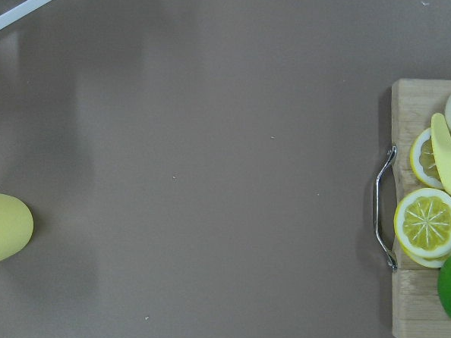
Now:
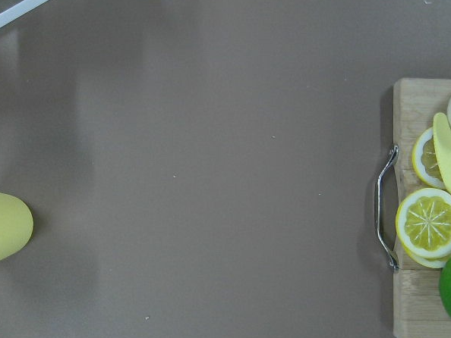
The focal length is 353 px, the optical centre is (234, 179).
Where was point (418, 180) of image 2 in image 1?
[416, 180]
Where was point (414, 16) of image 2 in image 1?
[412, 17]
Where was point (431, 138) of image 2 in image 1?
[429, 138]
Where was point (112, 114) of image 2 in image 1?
[112, 115]
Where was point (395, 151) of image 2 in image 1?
[393, 151]
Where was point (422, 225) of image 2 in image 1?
[420, 225]
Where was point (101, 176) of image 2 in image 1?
[101, 177]
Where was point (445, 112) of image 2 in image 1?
[443, 113]
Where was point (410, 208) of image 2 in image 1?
[408, 208]
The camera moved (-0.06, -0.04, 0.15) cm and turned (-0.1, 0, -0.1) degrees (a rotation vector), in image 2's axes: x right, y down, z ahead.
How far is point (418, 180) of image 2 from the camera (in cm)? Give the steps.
Match in image 1: (416, 180)
Lens distortion: small
Corrected for the turn = (416, 180) rotated by (0.1, 0, 0.1) degrees = (416, 180)
Disparity in x = 416 - 418 = -2 px, too small to triangulate
Estimated depth: about 31.9 cm
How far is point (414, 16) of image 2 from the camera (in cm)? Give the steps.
Match in image 1: (412, 17)
Lens distortion: small
Corrected for the turn = (412, 17) rotated by (0.1, 0, 0.1) degrees = (412, 17)
Disparity in x = 412 - 414 = -2 px, too small to triangulate
Estimated depth: about 34.4 cm
